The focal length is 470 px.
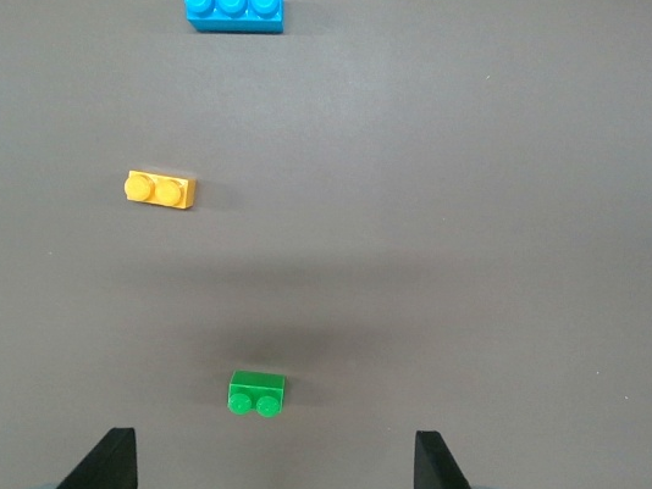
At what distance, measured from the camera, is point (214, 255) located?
55.0 centimetres

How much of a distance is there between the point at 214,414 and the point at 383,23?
1.640 feet

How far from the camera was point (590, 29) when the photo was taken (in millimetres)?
521

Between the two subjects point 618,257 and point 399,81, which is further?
point 618,257

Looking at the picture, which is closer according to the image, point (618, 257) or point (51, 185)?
point (51, 185)

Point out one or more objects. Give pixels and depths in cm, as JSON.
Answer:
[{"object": "green two-stud brick", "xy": [257, 394], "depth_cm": 54.3}, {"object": "blue three-stud brick", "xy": [232, 6], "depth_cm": 46.0}]

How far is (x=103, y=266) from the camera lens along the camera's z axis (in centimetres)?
54.7

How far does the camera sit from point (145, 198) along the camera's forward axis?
0.492 metres

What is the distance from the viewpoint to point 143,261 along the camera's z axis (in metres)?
0.548

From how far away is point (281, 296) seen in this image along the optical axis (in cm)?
56.3

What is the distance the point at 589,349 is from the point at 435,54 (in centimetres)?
40.1

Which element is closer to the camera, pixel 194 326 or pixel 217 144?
pixel 217 144

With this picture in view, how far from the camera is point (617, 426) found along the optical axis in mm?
613

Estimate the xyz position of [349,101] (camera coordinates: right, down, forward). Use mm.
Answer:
(25, -156, 525)

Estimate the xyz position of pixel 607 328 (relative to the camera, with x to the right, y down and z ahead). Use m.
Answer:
(0.345, 0.104, 0.587)

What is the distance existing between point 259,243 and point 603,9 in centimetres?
44.7

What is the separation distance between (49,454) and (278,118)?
20.46 inches

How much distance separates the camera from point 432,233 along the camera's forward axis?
21.87 inches
